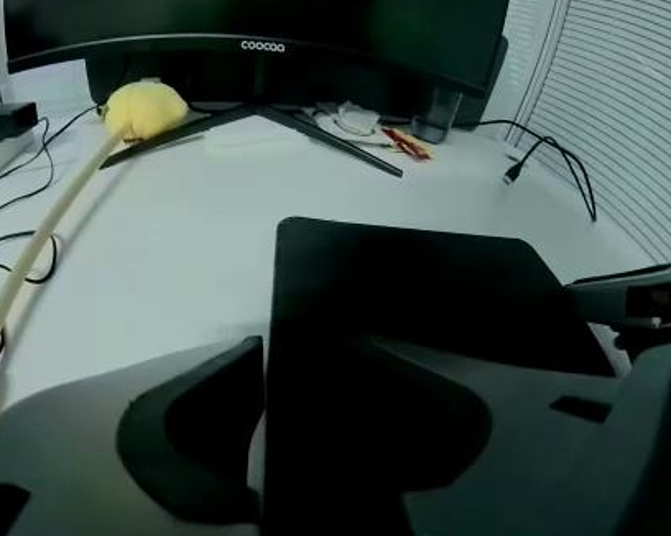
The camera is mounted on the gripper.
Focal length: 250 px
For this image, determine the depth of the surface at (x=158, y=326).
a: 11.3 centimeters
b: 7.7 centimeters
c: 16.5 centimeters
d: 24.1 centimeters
a

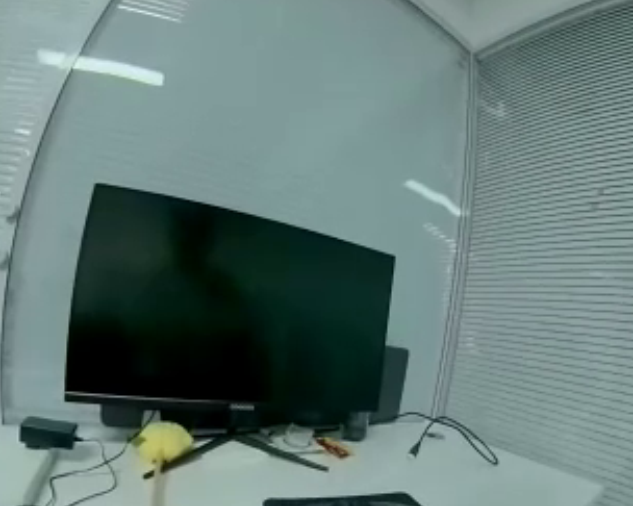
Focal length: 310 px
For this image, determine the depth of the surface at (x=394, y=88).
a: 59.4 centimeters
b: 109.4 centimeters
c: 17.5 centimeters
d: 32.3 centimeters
b

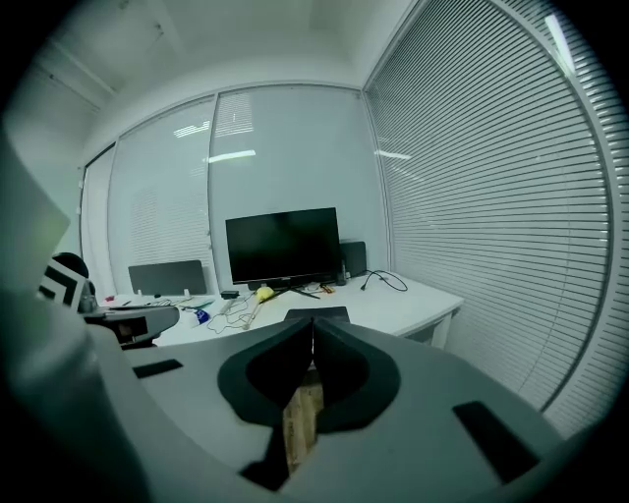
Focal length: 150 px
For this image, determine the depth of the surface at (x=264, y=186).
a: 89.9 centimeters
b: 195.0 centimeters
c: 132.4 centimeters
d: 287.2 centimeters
a

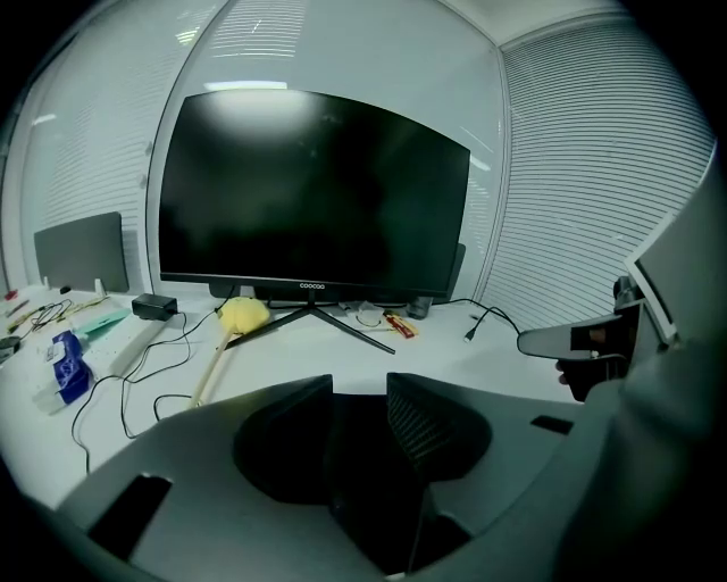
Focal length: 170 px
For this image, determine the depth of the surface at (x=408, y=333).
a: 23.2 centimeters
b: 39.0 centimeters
b

